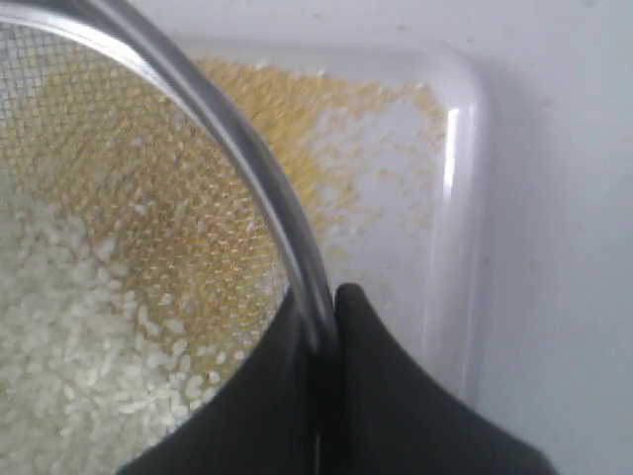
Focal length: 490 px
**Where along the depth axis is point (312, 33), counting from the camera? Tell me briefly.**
It's 216 mm away.

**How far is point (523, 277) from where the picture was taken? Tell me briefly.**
209 mm from the camera.

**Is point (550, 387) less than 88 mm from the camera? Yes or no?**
no

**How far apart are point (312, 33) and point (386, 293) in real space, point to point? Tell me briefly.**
The distance is about 119 mm.

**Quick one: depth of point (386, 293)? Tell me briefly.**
Estimated at 213 mm.

